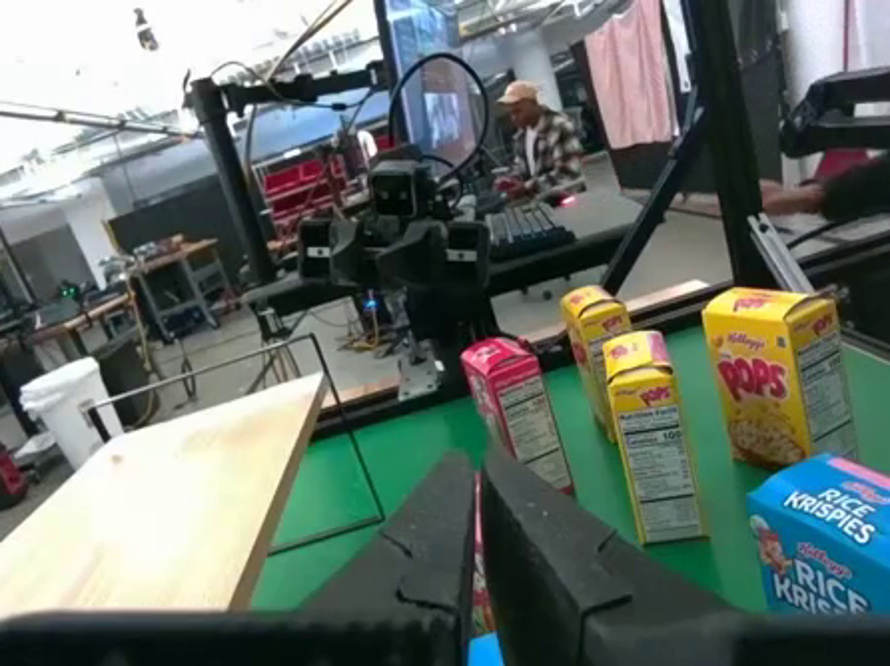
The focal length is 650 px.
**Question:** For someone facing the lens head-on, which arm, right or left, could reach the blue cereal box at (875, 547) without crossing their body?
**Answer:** Left

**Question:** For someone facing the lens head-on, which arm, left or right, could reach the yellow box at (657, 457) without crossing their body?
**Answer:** Left

